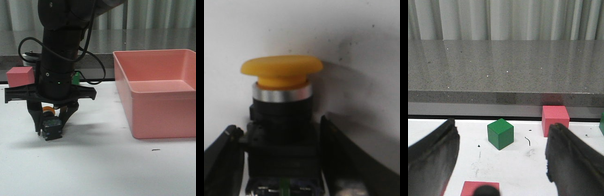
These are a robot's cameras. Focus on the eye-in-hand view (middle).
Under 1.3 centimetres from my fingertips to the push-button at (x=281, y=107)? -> no
